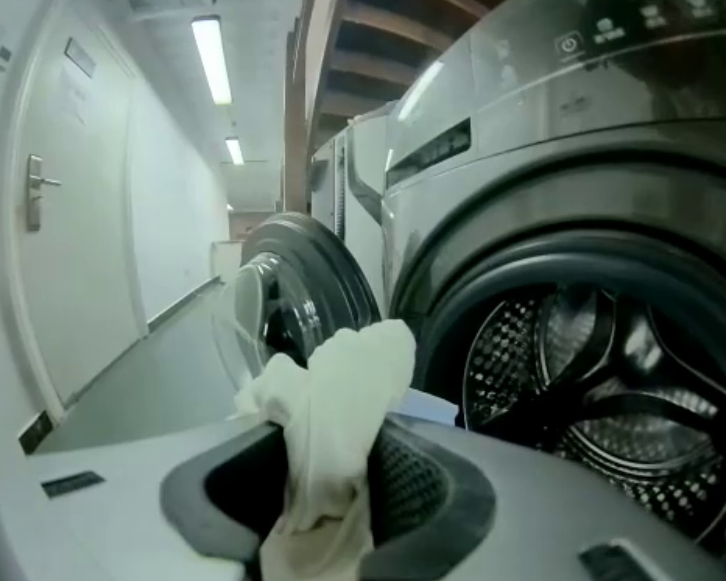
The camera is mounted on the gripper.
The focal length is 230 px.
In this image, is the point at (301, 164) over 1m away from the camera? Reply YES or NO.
YES
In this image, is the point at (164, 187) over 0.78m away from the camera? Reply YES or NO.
YES
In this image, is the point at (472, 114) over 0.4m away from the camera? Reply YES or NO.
NO
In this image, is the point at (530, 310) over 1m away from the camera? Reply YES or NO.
NO
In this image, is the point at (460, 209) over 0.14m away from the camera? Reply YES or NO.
YES
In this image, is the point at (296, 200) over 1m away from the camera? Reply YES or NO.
YES
